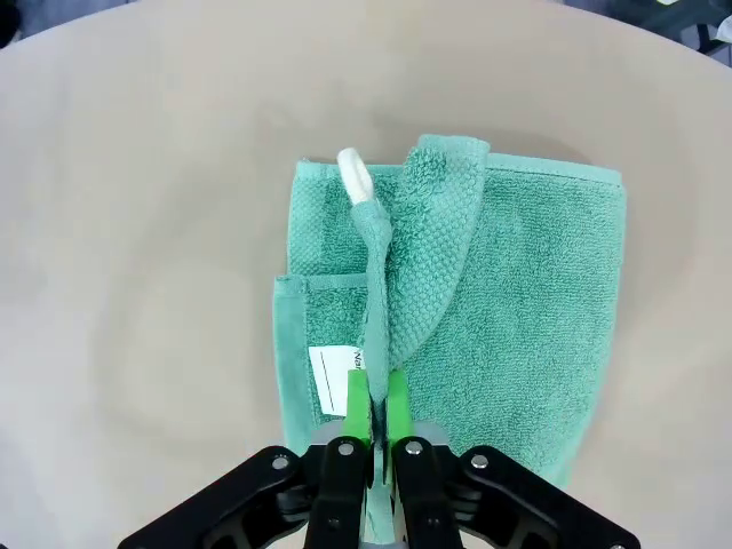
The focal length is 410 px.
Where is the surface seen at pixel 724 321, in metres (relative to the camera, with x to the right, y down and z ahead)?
(0.248, 0.027, 0.210)

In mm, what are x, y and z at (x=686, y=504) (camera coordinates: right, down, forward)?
(287, 199, 252)

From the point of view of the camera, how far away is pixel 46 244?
0.224 metres

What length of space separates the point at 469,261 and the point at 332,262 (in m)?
0.066

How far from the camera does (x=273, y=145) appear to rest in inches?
7.99

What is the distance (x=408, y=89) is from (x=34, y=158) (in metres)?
0.251

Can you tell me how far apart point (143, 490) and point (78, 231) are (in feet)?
0.681

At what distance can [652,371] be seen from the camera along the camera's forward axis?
0.221 metres

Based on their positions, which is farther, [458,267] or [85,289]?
[85,289]

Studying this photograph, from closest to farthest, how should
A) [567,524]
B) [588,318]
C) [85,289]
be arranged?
[567,524] < [588,318] < [85,289]

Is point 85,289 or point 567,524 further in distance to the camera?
point 85,289

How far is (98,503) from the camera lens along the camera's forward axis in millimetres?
286

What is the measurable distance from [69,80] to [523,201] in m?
0.282

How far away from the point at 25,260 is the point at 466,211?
29.8 cm

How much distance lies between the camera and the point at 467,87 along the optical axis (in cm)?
19.0

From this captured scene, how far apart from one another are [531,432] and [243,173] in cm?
20.0

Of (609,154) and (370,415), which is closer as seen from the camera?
(370,415)

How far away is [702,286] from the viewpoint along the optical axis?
0.206 meters

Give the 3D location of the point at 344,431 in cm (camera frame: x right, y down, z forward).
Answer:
(-0.6, 4.1, 11.0)

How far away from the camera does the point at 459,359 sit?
18.3 centimetres

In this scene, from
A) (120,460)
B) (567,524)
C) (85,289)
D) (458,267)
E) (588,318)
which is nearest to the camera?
(567,524)

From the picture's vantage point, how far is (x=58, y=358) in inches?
9.71

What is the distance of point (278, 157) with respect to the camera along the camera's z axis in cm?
20.4
